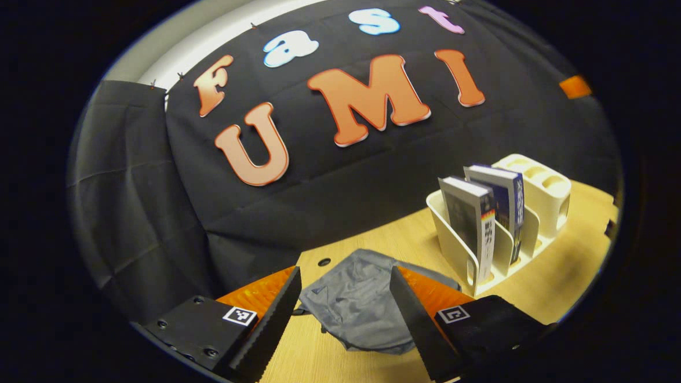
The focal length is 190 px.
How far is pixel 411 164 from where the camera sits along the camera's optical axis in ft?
2.20

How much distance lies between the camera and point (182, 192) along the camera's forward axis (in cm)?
74.3

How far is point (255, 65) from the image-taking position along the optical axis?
1.802 feet

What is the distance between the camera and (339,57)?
540mm

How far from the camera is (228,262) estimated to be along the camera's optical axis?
803mm

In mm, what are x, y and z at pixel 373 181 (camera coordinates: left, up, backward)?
(-126, 45, -696)

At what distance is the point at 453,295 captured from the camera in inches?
3.29

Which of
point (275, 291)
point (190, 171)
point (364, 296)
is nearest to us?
point (275, 291)

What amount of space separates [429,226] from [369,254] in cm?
25.8

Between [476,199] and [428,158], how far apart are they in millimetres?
464

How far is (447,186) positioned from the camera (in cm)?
34.7

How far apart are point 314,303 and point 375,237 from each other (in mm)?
399

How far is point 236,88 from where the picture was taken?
0.59 metres

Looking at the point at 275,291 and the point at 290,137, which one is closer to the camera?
the point at 275,291

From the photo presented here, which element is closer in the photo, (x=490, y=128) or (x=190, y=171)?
(x=490, y=128)

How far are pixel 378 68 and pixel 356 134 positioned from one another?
1.031ft

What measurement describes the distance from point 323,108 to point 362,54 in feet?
1.03

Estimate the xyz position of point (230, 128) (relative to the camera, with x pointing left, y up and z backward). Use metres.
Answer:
(0.473, 0.310, -0.656)

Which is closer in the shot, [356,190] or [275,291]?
[275,291]

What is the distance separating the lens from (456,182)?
32.0cm

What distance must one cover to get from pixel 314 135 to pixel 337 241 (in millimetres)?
518

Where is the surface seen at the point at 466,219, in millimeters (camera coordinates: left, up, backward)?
(-250, -63, -304)

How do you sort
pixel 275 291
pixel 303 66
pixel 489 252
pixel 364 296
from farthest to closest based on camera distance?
pixel 303 66, pixel 364 296, pixel 489 252, pixel 275 291
